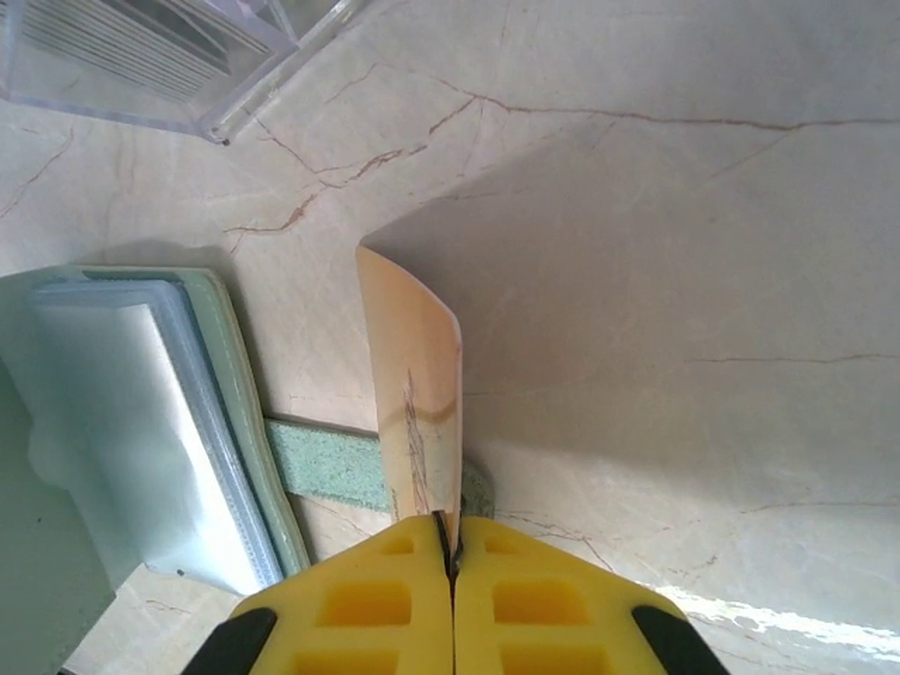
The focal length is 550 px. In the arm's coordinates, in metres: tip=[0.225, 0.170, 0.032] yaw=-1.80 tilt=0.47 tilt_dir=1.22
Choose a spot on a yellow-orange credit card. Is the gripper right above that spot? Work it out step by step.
Yellow-orange credit card: at (415, 401)
Spot straight below the gripper: (508, 464)
Error right in the picture: about -0.016 m
Error up in the picture: about 0.016 m
Picture right, in the arm's axes = (cos(yaw), sin(yaw)) = (cos(-1.80), sin(-1.80)) = (-0.227, -0.974)
Picture up, in the arm's axes = (-sin(yaw), cos(yaw)) = (0.974, -0.227)
Move = error right * picture right + error up * picture up = -0.016 * (-0.227, -0.974) + 0.016 * (0.974, -0.227) = (0.019, 0.012) m
New position = tip + move = (0.225, 0.170) + (0.019, 0.012) = (0.244, 0.182) m
Distance to move = sqrt(0.019^2 + 0.012^2) = 0.022 m
Lined up (within 0.02 m)? 0.022 >= 0.02, so no
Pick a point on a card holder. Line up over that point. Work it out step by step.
Card holder: at (142, 408)
Spot straight below the gripper: (508, 464)
Error right in the picture: about -0.098 m
Error up in the picture: about -0.004 m
Picture right, in the arm's axes = (cos(yaw), sin(yaw)) = (cos(-1.80), sin(-1.80)) = (-0.227, -0.974)
Picture up, in the arm's axes = (-sin(yaw), cos(yaw)) = (0.974, -0.227)
Move = error right * picture right + error up * picture up = -0.098 * (-0.227, -0.974) + (-0.004) * (0.974, -0.227) = (0.018, 0.096) m
New position = tip + move = (0.225, 0.170) + (0.018, 0.096) = (0.243, 0.266) m
Distance to move = sqrt(0.018^2 + 0.096^2) = 0.098 m
Lined up to begin with (within 0.02 m)? 0.098 >= 0.02, so no
